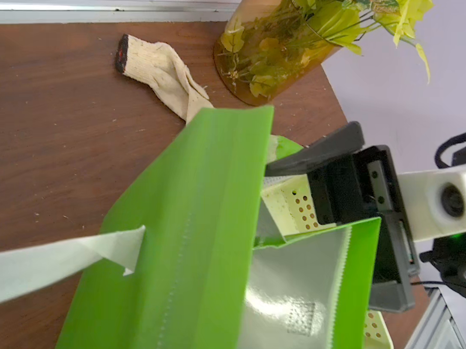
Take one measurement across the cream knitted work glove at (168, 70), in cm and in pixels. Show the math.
True size ≈ 6.4 cm
Endpoints: (153, 90), (179, 57)
Size in the image = √((179 − 153)² + (90 − 57)²) = 42 px
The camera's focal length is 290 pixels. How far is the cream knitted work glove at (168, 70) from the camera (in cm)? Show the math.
Distance = focal length × true size ÷ size in the image = 290 × 6.4 ÷ 42 = 44.2 cm
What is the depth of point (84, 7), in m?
0.41
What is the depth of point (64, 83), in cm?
37.0
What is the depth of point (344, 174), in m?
0.26
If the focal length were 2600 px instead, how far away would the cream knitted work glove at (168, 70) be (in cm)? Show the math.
Distance = focal length × true size ÷ size in the image = 2600 × 6.4 ÷ 42 = 396.2 cm
